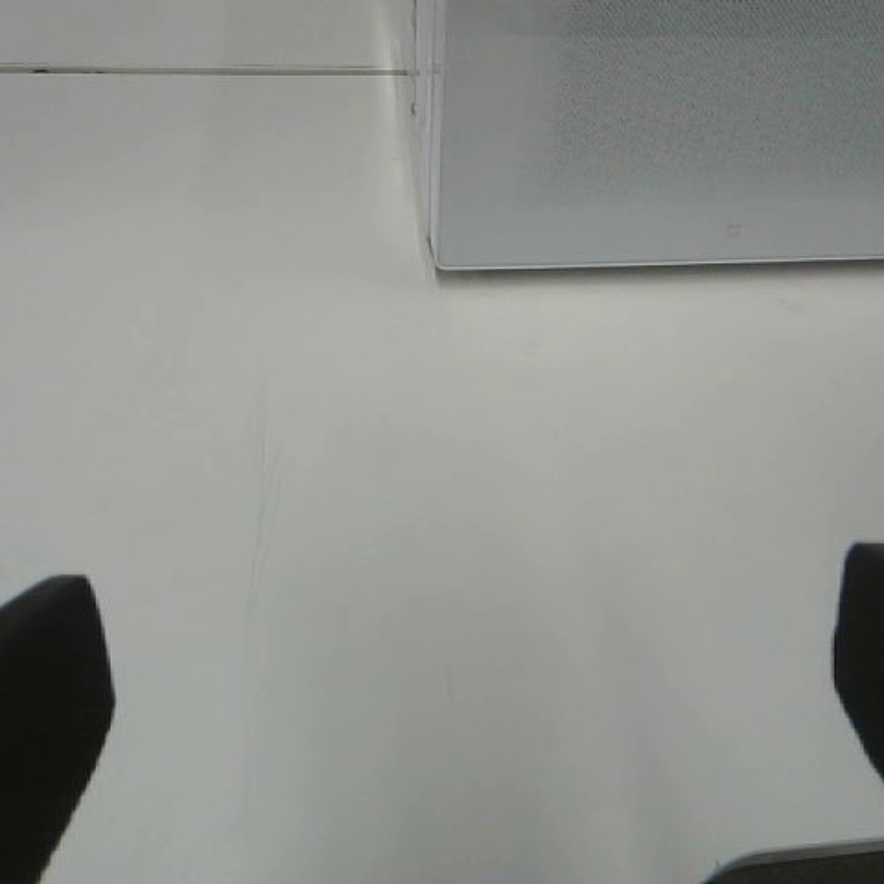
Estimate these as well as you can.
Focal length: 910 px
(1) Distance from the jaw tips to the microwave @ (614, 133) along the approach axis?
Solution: 38.8cm.
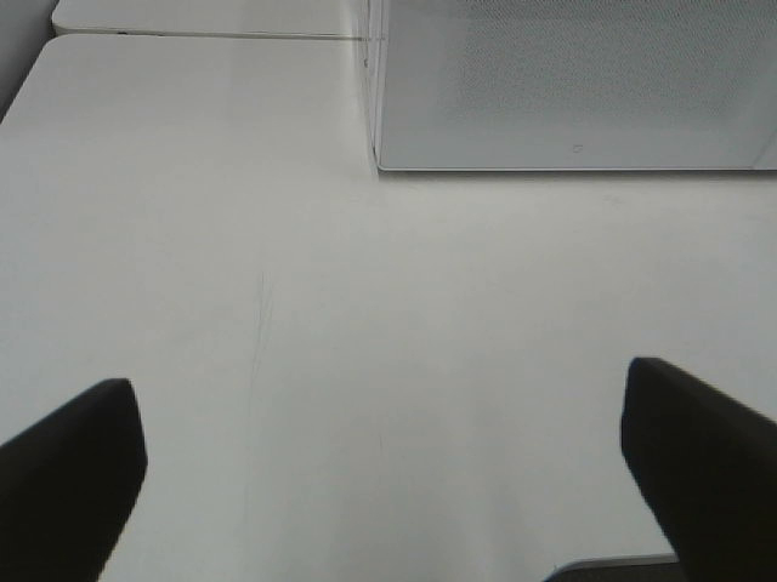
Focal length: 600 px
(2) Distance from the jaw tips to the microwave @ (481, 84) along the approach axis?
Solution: 38.5cm.
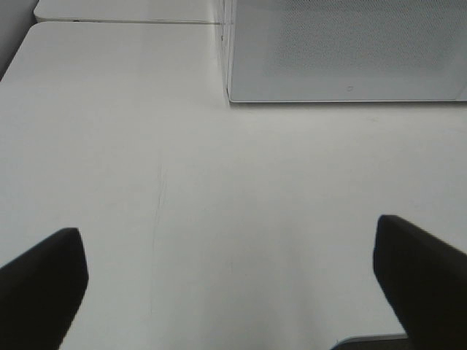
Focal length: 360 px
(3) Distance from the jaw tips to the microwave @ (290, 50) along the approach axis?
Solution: 39.4cm.
